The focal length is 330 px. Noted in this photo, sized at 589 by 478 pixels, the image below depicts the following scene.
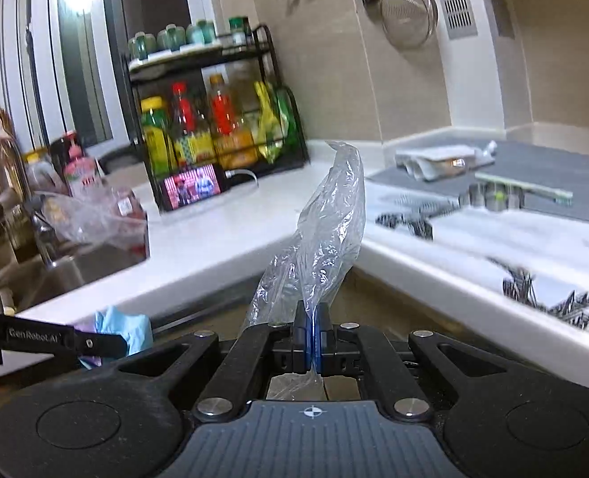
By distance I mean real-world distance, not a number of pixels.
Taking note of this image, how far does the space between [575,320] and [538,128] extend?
665 mm

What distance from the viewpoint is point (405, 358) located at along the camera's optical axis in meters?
0.083

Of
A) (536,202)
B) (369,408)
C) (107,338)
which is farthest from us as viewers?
(536,202)

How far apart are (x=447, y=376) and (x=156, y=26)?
1.180 meters

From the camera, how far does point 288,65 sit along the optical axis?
0.834 metres

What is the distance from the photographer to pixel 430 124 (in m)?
0.675

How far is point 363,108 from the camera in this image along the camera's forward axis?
64.0 cm

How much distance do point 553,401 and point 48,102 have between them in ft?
3.965

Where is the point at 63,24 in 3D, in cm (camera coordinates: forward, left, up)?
(72.2, 77.4, 68.9)

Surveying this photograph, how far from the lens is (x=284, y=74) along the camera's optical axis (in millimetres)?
871

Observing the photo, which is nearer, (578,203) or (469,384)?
(469,384)

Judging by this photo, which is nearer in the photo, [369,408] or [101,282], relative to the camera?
[369,408]

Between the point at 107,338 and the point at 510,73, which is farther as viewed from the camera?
the point at 510,73

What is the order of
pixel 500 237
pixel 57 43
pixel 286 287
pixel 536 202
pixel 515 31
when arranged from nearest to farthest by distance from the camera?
pixel 286 287 → pixel 500 237 → pixel 536 202 → pixel 515 31 → pixel 57 43

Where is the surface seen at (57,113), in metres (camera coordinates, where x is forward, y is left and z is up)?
(0.805, 0.759, 0.389)

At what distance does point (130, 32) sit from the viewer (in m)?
0.832

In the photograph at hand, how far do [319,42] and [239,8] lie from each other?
1.383 ft

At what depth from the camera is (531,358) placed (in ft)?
0.642

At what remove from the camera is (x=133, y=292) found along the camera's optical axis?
395 millimetres

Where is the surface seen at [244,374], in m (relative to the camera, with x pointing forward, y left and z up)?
(0.070, 0.011, -0.030)

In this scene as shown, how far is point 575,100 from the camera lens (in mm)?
492

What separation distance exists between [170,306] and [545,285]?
41.1 cm

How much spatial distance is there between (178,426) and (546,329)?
236 millimetres
